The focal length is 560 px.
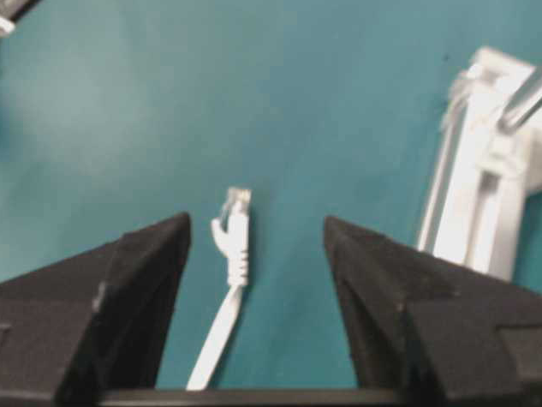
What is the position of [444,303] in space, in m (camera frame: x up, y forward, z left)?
(-0.015, 0.083, -0.026)

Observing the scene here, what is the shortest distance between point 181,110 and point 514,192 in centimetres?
14.0

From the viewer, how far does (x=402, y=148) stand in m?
0.25

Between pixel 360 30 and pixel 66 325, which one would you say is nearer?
pixel 66 325

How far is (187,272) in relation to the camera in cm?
21.7

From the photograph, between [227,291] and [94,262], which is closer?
[94,262]

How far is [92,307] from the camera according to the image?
0.08 metres

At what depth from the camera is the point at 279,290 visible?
0.22 meters

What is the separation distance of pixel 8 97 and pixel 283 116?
117 mm

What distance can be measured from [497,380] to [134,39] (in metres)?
0.23

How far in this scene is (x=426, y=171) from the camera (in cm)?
25.0

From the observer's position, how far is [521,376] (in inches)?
2.69

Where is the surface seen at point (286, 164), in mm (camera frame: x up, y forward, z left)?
(17, 241, -7)

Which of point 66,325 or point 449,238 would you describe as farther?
point 449,238

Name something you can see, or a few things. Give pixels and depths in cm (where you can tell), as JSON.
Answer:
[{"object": "cable", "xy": [238, 273]}, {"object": "worktop", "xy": [124, 108], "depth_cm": 23.9}]

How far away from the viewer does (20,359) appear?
0.07m

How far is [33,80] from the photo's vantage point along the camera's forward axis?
238mm

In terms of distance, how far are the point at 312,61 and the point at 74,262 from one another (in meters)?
0.19
